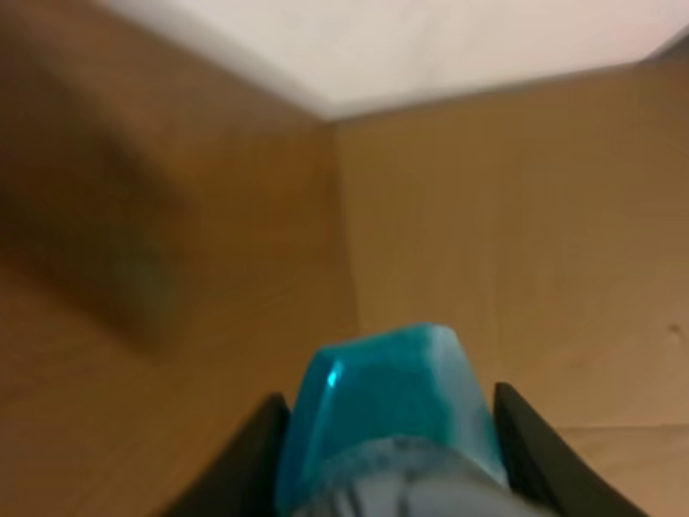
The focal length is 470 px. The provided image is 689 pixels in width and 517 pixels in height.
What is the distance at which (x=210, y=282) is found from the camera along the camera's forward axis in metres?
0.264

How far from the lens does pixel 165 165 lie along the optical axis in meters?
0.237

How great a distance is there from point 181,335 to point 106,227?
0.219ft

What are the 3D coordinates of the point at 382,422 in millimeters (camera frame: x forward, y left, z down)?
(78, -6, 27)

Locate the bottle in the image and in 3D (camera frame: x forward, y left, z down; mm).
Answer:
[385,391], at (83, -7, 24)

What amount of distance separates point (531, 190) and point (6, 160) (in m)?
0.457

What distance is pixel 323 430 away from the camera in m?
0.079

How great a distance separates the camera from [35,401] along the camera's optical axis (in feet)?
0.514

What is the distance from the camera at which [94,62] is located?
19.9cm

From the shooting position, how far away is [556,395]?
0.486 metres

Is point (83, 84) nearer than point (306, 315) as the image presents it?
Yes

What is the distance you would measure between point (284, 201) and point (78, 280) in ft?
0.723

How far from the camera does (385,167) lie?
1.745ft

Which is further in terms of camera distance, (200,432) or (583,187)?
(583,187)

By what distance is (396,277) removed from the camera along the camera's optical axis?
52.9cm

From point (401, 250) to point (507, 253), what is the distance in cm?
11.7

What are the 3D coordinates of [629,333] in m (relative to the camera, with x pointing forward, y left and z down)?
(0.463, -0.298, 0.079)

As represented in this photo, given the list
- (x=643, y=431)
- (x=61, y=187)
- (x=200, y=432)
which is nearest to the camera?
(x=61, y=187)
